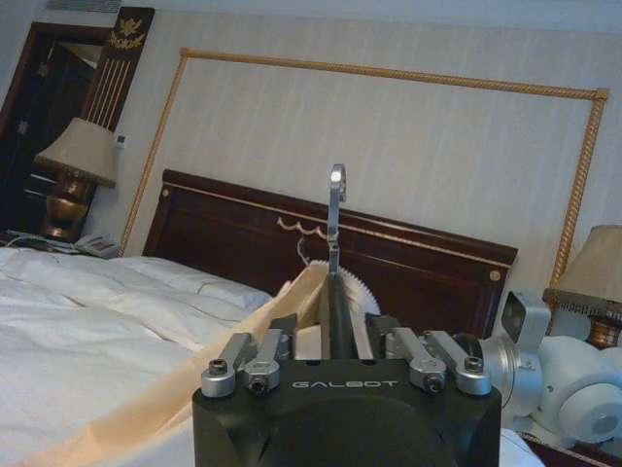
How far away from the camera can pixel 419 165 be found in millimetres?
1927

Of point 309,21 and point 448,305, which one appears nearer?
point 448,305

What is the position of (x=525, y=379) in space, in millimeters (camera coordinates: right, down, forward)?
(200, 133, 359)

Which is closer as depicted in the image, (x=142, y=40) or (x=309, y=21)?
(x=309, y=21)

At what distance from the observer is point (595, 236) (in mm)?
1447

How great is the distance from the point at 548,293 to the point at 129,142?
98.87 inches

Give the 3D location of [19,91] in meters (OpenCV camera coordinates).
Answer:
(-2.287, -1.145, 2.961)

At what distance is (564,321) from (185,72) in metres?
2.527

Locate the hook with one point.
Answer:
[335, 199]

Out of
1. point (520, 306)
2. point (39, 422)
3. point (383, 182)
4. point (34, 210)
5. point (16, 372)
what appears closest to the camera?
point (520, 306)

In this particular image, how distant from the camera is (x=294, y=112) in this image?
2.182 meters

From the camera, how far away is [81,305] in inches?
40.32

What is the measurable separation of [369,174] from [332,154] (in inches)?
9.37

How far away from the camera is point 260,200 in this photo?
2.077 metres

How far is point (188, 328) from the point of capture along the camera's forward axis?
950 mm

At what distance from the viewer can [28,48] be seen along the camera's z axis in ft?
9.734

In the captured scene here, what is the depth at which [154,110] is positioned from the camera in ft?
8.188

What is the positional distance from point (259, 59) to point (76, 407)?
7.286 feet
